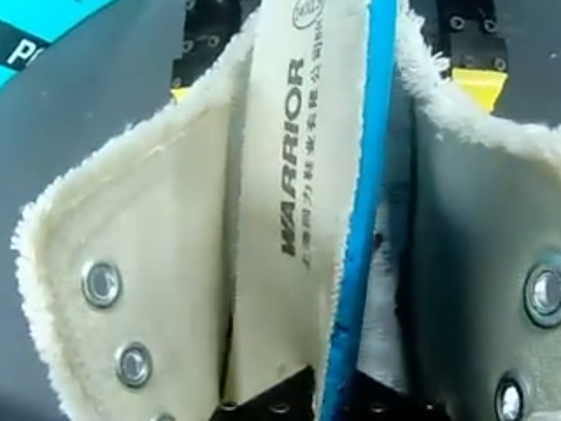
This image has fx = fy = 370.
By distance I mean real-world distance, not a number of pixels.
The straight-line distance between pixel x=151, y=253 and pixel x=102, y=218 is 17 millimetres.
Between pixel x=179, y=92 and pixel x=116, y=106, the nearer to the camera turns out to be pixel x=179, y=92.
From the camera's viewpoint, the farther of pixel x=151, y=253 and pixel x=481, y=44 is pixel x=481, y=44.
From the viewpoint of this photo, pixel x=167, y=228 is 93 millimetres away.
